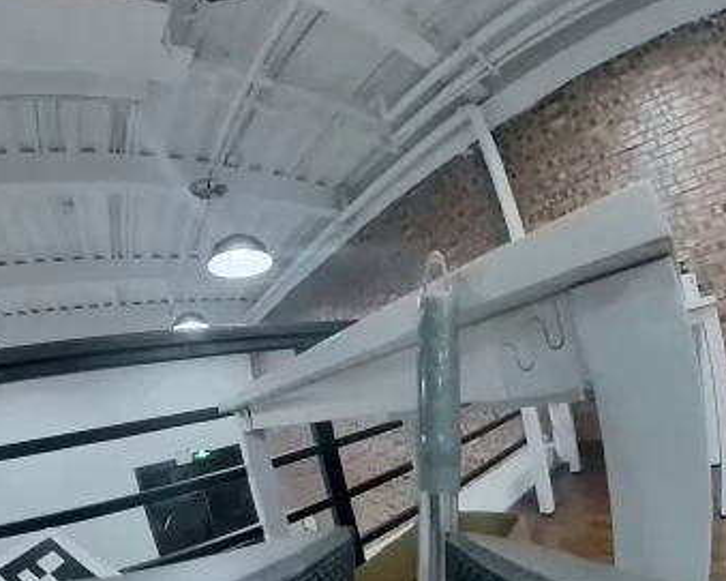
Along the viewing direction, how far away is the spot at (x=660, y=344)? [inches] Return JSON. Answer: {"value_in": 4.2}
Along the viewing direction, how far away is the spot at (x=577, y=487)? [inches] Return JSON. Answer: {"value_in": 44.2}
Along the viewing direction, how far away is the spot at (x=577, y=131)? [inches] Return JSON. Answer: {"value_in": 67.7}
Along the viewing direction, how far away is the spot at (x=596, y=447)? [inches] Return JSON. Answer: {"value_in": 56.8}
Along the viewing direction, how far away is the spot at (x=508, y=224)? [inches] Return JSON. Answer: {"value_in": 75.5}
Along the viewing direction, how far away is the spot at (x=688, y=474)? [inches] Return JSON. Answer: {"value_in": 3.3}
